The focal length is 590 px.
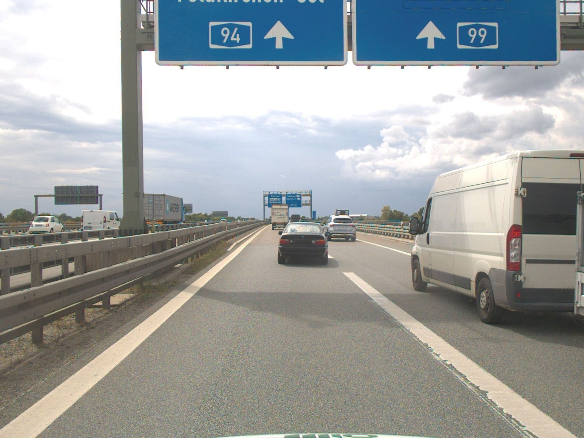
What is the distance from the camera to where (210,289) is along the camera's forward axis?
12.6 meters

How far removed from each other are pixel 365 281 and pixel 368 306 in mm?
3946

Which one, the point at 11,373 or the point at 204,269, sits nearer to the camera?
the point at 11,373

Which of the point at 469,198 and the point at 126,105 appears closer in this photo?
the point at 469,198

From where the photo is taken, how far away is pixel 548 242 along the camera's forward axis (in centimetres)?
731

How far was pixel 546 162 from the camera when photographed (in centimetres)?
739

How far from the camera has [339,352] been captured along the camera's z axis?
668 cm

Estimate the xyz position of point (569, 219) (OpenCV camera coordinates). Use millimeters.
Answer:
(3036, 6, 6416)

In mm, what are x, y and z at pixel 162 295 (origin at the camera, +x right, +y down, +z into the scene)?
(-2543, 1438, 11588)

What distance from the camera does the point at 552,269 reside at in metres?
7.35

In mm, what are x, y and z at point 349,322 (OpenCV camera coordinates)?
(862, 1466, 8790)

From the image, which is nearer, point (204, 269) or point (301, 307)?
point (301, 307)

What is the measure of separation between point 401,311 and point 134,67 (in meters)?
9.27

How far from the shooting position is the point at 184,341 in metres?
7.38

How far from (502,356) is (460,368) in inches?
33.6

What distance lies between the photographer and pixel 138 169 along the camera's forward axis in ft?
49.1

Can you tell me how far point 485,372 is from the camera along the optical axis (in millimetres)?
5991

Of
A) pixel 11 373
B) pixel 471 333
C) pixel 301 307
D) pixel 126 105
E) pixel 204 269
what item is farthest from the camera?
pixel 204 269

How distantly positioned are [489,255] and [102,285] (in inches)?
224

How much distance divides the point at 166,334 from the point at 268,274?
8.37 metres

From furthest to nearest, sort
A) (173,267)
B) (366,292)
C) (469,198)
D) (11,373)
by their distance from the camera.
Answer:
1. (173,267)
2. (366,292)
3. (469,198)
4. (11,373)

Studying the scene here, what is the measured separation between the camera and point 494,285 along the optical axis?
28.1 feet

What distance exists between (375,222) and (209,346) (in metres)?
54.8
